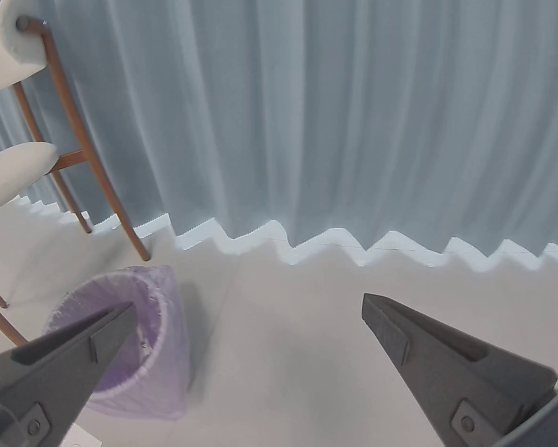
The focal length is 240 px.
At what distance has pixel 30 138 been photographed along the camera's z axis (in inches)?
20.49

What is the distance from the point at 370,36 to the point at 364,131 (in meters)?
0.211

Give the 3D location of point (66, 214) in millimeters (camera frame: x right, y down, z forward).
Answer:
(-978, -10, 893)

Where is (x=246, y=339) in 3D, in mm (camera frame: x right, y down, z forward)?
(-70, 273, 554)

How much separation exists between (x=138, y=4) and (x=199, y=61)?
21.7 cm

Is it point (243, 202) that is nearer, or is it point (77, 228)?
point (243, 202)

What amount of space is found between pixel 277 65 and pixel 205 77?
15.6 cm

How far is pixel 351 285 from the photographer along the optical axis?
66.3 cm

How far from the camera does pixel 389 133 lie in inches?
19.29

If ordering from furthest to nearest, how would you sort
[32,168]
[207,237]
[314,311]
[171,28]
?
[207,237] > [314,311] > [171,28] > [32,168]

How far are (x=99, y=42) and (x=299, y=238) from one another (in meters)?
0.785

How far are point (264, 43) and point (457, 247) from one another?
802 mm

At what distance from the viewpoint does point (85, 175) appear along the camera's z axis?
686 millimetres

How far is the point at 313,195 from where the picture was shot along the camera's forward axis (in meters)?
0.651

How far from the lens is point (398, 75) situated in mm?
402

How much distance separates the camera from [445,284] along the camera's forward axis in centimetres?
63.4

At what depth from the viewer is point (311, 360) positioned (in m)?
0.516

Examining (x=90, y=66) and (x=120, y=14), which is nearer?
(x=120, y=14)

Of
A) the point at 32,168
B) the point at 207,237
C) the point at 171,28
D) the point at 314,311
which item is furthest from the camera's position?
the point at 207,237

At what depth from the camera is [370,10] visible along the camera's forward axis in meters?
0.349

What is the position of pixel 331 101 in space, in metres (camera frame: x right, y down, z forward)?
(0.120, -0.262, 0.492)

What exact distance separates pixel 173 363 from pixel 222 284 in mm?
346
